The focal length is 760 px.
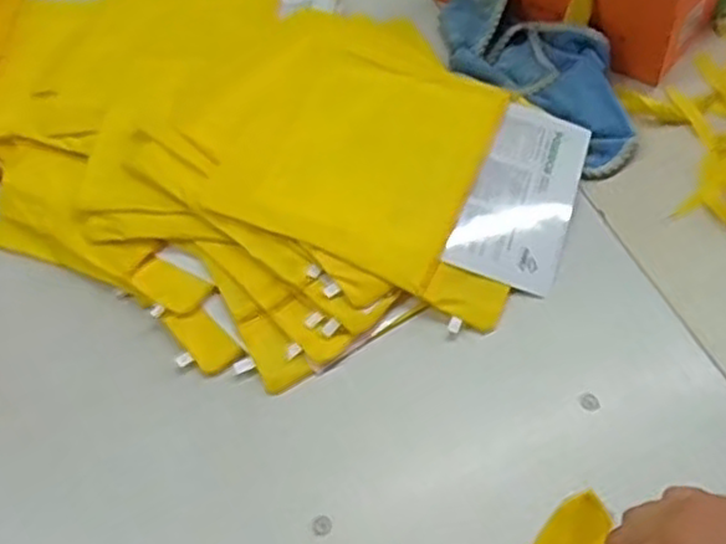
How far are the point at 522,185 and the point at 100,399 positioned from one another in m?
0.44

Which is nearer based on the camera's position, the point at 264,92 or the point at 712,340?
the point at 712,340

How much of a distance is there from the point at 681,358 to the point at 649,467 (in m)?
0.11

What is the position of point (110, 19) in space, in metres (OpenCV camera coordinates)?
(-0.306, -0.307, 0.963)

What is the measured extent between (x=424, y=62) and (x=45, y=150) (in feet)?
1.34

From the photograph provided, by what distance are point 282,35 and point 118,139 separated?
0.22 m

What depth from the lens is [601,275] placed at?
0.69 meters

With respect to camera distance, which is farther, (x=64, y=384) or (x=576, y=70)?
(x=576, y=70)

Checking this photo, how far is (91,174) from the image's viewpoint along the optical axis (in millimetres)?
778

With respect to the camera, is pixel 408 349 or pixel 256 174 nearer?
pixel 408 349

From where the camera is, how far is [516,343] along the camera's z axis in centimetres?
65.1

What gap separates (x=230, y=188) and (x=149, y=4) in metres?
0.38

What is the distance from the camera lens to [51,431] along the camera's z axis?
0.66m

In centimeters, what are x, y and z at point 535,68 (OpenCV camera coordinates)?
(19.2, -22.4, 83.6)

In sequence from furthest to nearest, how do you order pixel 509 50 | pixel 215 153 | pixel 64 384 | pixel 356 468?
pixel 509 50 → pixel 215 153 → pixel 64 384 → pixel 356 468

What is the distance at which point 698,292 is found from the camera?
0.67 m

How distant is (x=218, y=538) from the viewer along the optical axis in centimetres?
59.5

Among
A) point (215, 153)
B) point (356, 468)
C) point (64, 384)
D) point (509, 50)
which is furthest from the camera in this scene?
point (509, 50)

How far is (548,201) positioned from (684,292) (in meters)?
0.16

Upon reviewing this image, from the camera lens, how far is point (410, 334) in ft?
2.19

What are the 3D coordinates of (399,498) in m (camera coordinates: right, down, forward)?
(0.030, 0.179, 0.588)

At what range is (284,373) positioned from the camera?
2.139 feet

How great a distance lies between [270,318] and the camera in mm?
676
